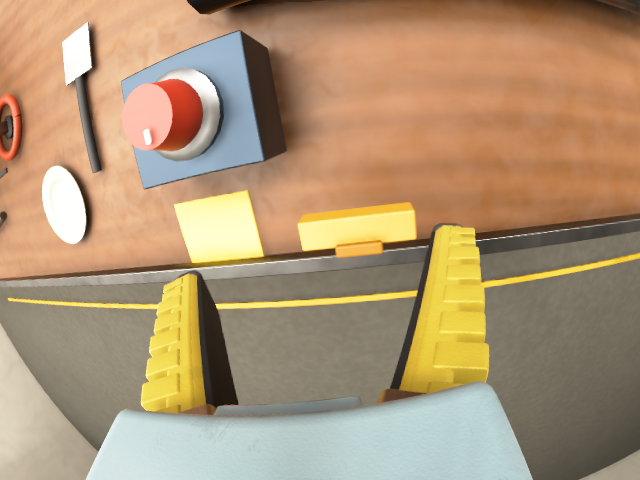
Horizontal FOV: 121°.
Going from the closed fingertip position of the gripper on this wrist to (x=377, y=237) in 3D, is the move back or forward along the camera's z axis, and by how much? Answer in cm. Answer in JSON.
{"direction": "forward", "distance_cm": 8.8}

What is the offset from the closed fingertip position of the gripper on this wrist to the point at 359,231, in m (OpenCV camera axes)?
(0.031, -0.023, 0.088)

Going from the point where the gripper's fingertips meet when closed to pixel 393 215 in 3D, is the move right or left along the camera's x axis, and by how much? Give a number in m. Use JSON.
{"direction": "right", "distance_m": 0.056}

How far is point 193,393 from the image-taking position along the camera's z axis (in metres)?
0.068

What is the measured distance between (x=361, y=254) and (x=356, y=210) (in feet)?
0.117

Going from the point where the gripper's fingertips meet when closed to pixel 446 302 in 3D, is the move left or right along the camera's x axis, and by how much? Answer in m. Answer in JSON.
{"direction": "right", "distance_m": 0.037}

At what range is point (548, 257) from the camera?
116.2 centimetres

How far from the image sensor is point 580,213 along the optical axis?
29.2cm

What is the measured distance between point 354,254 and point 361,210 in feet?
0.116

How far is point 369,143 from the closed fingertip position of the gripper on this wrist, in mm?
211

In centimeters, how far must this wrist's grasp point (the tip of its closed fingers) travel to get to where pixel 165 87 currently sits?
17.7

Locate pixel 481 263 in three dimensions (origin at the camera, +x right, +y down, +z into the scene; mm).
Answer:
(722, 105, 1225)

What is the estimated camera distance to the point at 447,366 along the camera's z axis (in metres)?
0.060

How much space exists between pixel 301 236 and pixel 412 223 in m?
0.085

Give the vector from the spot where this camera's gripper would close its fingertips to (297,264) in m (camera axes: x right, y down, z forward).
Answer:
(-0.025, 0.012, 0.211)

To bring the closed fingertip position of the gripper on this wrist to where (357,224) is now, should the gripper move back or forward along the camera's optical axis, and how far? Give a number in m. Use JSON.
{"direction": "forward", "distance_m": 0.086}

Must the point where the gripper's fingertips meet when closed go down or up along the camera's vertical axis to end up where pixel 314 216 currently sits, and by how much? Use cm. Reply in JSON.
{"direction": "up", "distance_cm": 3.5}

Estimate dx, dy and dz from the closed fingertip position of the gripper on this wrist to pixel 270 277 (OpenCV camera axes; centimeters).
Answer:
(-22.9, 15.8, 125.5)

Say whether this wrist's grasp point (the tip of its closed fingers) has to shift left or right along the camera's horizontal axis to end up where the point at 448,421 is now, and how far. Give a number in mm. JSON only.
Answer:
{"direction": "right", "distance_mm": 21}

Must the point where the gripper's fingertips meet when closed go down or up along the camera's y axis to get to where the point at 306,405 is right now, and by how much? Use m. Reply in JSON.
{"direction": "down", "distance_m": 0.016}
